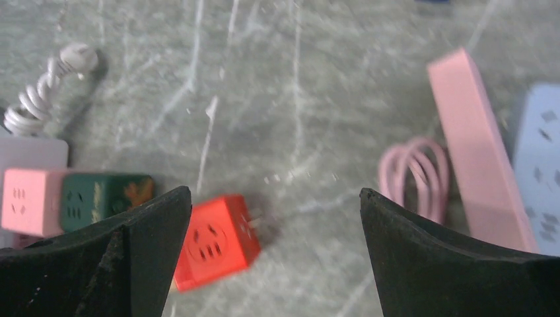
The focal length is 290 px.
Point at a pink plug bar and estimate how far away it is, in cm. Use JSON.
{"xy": [494, 211], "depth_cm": 17.2}
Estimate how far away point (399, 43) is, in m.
0.252
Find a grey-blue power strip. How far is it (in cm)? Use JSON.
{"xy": [533, 140], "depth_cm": 20.2}
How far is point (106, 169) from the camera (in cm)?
31.9
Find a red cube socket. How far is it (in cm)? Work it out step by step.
Position in the image: (220, 250)
Edges: (196, 206), (222, 276)
Apparent size = √((222 − 196)² + (276 − 206)²) = 75 px
True size ≈ 5.7 cm
Depth = focal length × true size / apparent size = 290 × 5.7 / 75 = 22.0 cm
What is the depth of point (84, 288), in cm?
7.1
